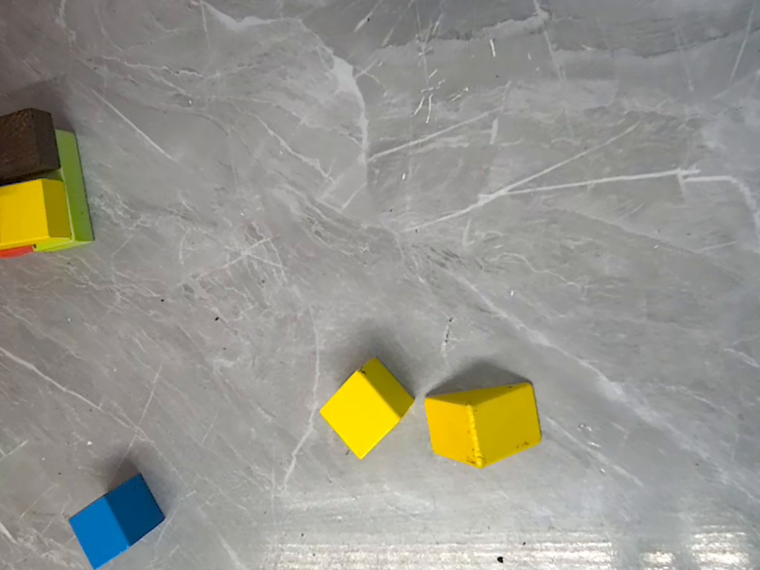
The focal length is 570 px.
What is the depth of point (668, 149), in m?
0.262
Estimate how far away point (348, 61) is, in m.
0.294
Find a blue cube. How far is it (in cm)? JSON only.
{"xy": [108, 526], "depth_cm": 30.9}
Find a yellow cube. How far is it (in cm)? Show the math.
Pixel: (370, 403)
Edges: (339, 434), (395, 379)
Apparent span = sqrt((395 - 339)^2 + (434 - 379)^2) = 78 px
Actual span: about 3.6 cm
Depth = focal length * actual span / apparent span = 570 * 3.6 / 78 = 26.3 cm
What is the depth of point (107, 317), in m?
0.337
